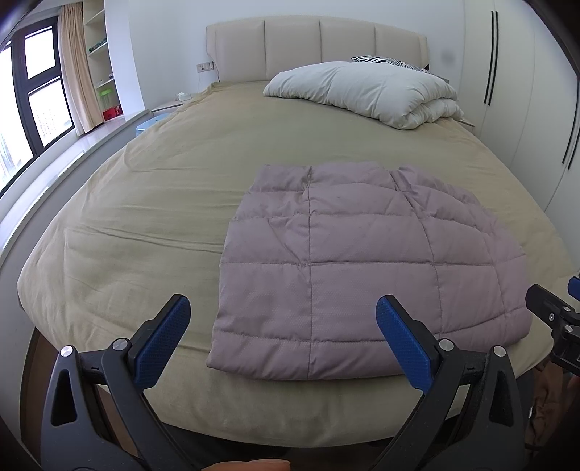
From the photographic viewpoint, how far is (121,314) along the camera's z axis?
10.22 inches

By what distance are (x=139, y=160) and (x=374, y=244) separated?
0.753m

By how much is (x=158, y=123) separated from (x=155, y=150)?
0.447m

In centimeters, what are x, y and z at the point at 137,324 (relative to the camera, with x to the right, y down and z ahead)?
(-21.2, 13.1, 25.2)

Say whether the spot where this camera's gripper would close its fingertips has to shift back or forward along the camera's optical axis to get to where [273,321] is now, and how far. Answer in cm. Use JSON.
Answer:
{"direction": "forward", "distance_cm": 7.7}

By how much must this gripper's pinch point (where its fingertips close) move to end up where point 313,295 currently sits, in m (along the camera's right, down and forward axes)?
(0.029, 0.028, 0.085)

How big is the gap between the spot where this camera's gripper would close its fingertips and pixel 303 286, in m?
0.097

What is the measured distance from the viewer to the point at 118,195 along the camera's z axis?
0.482 m

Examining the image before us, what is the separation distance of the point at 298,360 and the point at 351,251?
12.5 centimetres

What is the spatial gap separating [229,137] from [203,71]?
1.622 m

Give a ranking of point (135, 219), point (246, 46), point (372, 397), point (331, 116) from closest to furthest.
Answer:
point (372, 397)
point (135, 219)
point (331, 116)
point (246, 46)

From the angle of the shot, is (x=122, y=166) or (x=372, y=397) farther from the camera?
(x=122, y=166)

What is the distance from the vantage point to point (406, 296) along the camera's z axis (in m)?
0.192

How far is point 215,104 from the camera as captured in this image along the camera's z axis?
1.065 m

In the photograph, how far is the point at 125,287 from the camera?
0.293 meters

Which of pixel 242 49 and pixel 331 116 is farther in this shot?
pixel 242 49

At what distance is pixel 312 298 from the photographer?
8.46 inches

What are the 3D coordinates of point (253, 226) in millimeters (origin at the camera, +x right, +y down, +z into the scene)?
(-40, -8, 286)

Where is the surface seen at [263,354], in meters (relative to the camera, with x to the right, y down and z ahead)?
(-0.020, 0.117, 0.191)

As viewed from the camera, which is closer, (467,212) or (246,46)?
(467,212)

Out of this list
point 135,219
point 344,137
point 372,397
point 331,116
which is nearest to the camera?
point 372,397

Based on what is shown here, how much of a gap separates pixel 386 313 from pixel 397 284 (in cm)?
12.0

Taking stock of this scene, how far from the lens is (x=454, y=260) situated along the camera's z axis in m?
0.207

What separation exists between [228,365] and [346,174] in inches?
12.25

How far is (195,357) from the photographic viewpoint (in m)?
0.229

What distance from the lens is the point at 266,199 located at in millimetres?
325

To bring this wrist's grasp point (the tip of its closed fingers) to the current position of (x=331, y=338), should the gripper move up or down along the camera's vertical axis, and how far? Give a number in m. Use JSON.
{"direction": "down", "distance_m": 0.064}
